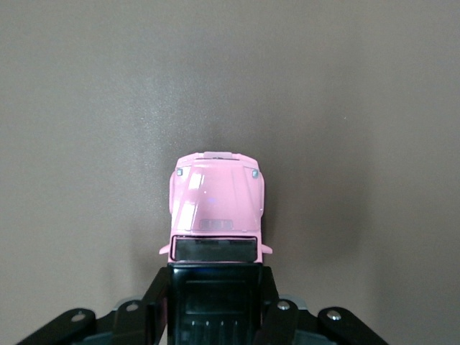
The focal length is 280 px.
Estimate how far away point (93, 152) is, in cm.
16.6
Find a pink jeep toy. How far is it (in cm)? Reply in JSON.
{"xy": [216, 187], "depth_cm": 14.2}
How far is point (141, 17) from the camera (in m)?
0.16
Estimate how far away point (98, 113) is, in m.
0.17
